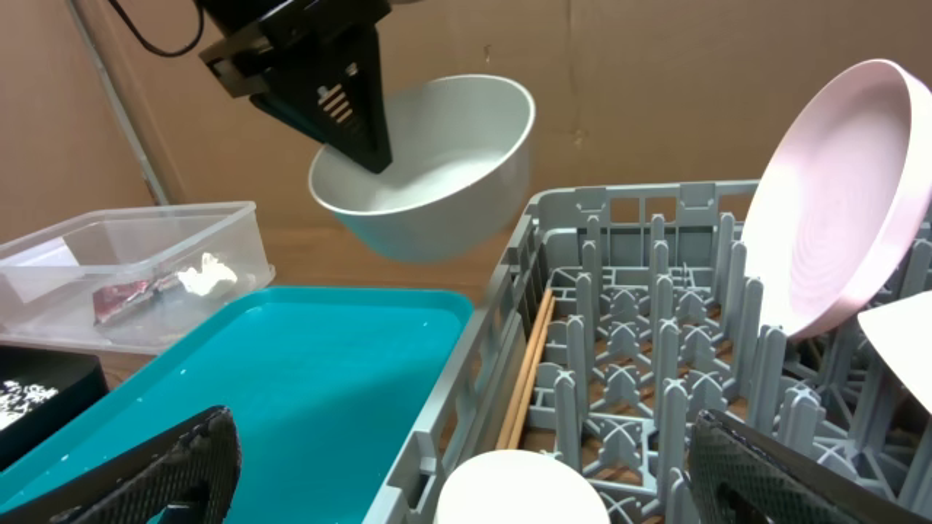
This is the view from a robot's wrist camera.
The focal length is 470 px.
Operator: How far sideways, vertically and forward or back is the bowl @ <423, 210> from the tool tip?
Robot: 1.8 centimetres to the left; 0.3 centimetres up; 13.1 centimetres forward
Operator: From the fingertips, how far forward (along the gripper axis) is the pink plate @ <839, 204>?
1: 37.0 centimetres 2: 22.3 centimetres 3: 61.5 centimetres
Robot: 2
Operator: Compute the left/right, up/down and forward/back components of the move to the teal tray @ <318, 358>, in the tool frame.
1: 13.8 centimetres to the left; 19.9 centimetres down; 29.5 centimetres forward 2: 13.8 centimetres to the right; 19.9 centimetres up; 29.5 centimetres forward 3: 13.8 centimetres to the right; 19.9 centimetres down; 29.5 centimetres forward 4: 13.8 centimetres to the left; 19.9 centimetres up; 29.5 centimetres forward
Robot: 1
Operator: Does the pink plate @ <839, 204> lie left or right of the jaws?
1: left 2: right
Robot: 2
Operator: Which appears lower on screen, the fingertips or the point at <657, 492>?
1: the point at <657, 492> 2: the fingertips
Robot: 1
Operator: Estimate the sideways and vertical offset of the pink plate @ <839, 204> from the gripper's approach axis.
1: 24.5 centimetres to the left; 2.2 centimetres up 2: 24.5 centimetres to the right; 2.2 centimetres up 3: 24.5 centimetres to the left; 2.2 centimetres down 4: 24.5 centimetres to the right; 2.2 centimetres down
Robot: 4
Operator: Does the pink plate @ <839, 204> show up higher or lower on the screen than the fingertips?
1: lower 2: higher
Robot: 2
